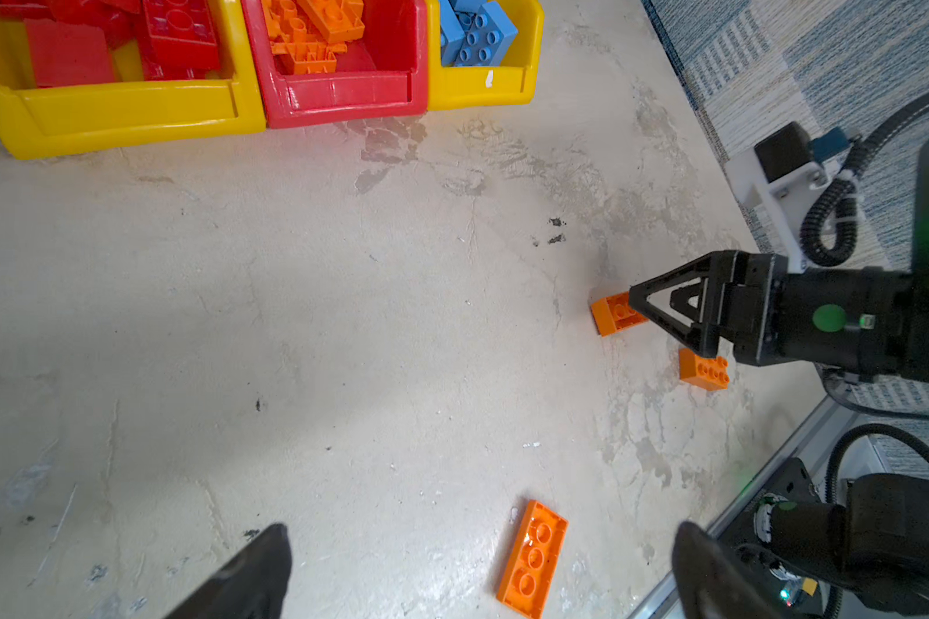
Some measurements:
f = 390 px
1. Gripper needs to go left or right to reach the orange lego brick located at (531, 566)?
right
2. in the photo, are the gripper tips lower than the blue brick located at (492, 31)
yes
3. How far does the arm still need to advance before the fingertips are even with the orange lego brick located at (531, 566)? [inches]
approx. 4.1 in
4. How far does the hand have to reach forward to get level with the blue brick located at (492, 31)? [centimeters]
approx. 32.5 cm
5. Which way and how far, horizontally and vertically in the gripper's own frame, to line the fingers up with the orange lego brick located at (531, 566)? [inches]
right 1.3 in and down 6.9 in
